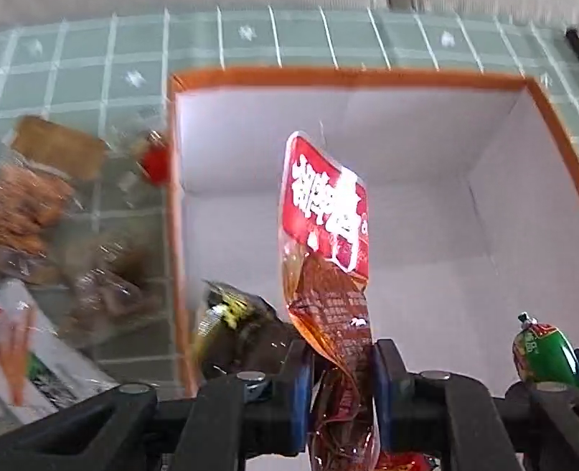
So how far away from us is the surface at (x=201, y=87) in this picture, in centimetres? I'd estimate 26 cm.
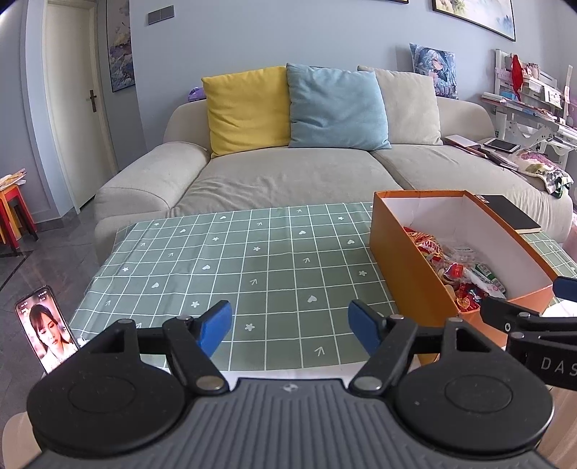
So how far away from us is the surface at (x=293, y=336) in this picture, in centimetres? I'd estimate 36 cm.
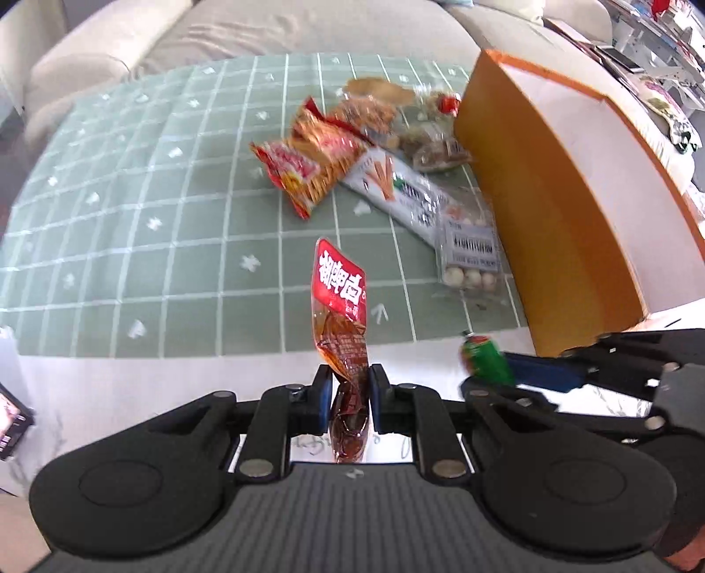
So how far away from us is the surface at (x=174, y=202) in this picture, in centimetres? I'd estimate 27 cm.
